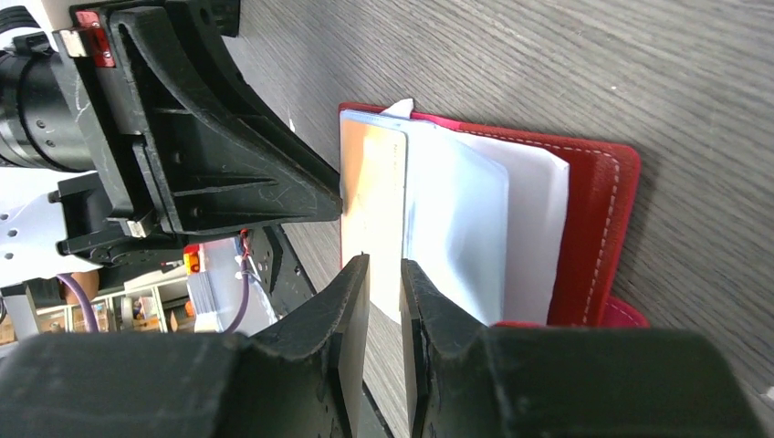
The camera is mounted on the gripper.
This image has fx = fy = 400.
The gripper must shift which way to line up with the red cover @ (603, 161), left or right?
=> Should be right.
